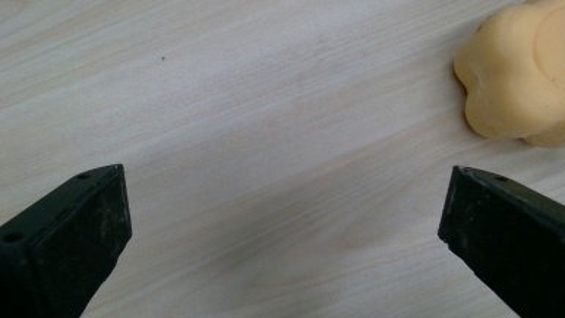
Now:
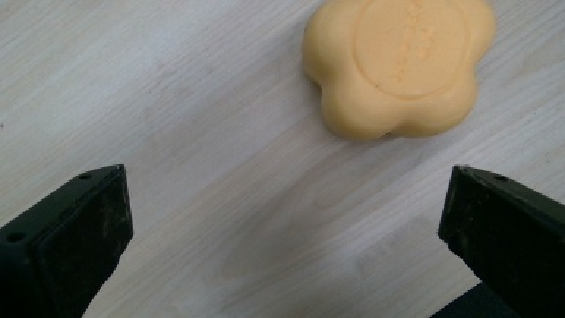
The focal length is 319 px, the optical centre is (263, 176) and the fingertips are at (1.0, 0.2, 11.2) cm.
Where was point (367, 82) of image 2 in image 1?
[543, 75]
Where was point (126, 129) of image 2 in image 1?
[277, 87]
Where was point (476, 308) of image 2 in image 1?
out of view
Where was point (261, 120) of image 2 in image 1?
[402, 107]
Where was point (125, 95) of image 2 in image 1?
[283, 58]
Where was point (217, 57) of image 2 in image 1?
[372, 45]
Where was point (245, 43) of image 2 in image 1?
[399, 39]
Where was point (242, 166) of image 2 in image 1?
[378, 143]
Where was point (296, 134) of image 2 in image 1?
[433, 125]
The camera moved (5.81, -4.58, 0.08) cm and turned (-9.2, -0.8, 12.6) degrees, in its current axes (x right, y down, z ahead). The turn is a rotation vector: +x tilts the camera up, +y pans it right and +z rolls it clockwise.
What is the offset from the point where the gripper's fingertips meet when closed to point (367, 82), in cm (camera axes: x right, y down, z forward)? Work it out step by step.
Match in image 1: (543, 75)
Lens distortion: small
Without the rotation = (543, 75) rotated by (9.2, 0.8, -12.6) degrees = (538, -54)
Disparity in x = 538 − 367 = 171 px
Pixels from centre = 538 − 263 = 275 px
Depth = (focal length × move right − pixels from centre × move ahead) / disparity = (319 × 5.81 − 275 × 0.08) / 171 = (1853.39 − 22) / 171 = 1831.39 / 171 = 10.7 cm
Right of the camera = (x − centre x) × depth / focal length = (367 − 263) × 10.7 / 319 = 3.5 cm
Down from the camera = (y − centre y) × depth / focal length = (82 − 176) × 10.7 / 319 = -3.2 cm
From the fingertips = (right, down, depth) − fingertips = (3.5, -3.2, 10.7) − (1.0, 0.2, 11.2) = (2.5, -3.4, -0.5) cm
If I closed now, would that point be between the fingertips? no
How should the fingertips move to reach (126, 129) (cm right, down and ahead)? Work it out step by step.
Match in image 1: (277, 87)
Lens distortion: small
Without the rotation = (277, 87) rotated by (9.2, 0.8, -12.6) degrees = (256, 28)
Disparity in x = 256 − 126 = 130 px
Pixels from centre = 256 − 263 = -7 px
Depth = (focal length × move right − pixels from centre × move ahead) / disparity = (319 × 5.81 − (-7) × 0.08) / 130 = (1853.39 − (-0.56)) / 130 = 1853.95 / 130 = 14.3 cm
Right of the camera = (x − centre x) × depth / focal length = (126 − 263) × 14.3 / 319 = -6.1 cm
Down from the camera = (y − centre y) × depth / focal length = (129 − 176) × 14.3 / 319 = -2.1 cm
From the fingertips = (right, down, depth) − fingertips = (-6.1, -2.1, 14.3) − (1.0, 0.2, 11.2) = (-7.1, -2.3, 3.1) cm
If I closed now, would that point be between the fingertips? no
